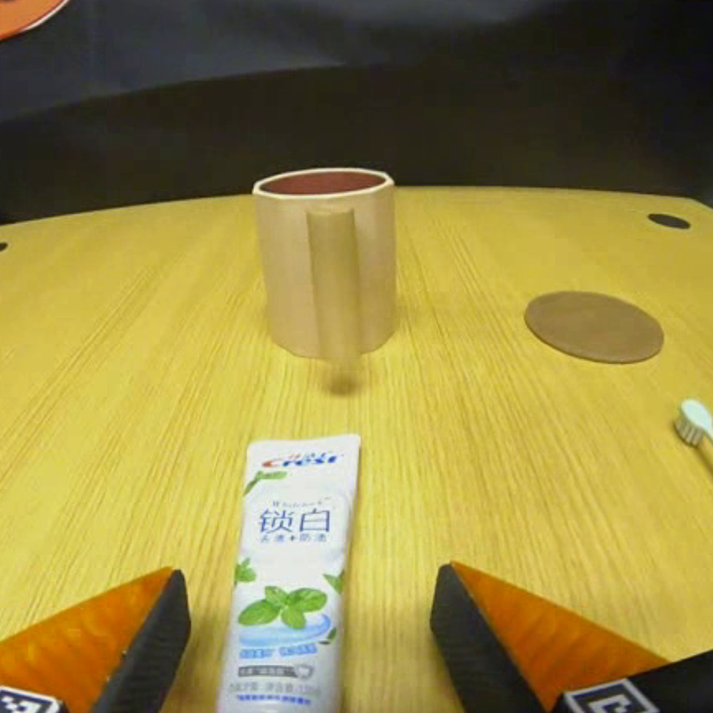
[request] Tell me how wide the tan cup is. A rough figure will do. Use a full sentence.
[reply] The estimated width of the tan cup is 3 inches.
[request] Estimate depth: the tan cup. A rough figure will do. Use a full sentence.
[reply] The estimated depth of the tan cup from the camera is 9 inches.
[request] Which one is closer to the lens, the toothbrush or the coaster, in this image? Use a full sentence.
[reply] Between the toothbrush and the coaster, the lens is nearest to the toothbrush.
